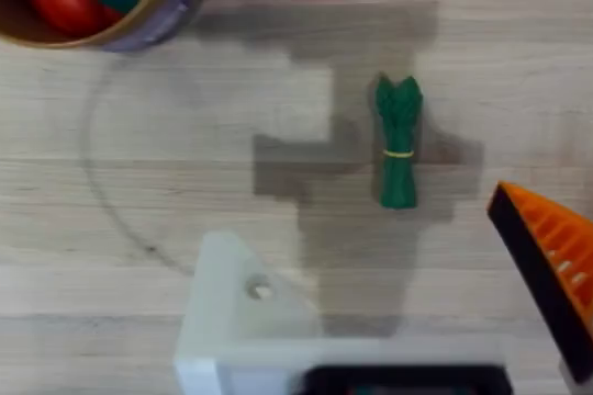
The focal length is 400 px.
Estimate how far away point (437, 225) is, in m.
0.331
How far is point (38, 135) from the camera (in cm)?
31.6
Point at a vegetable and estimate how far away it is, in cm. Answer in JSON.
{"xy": [399, 139], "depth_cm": 30.2}
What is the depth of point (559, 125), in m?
0.318
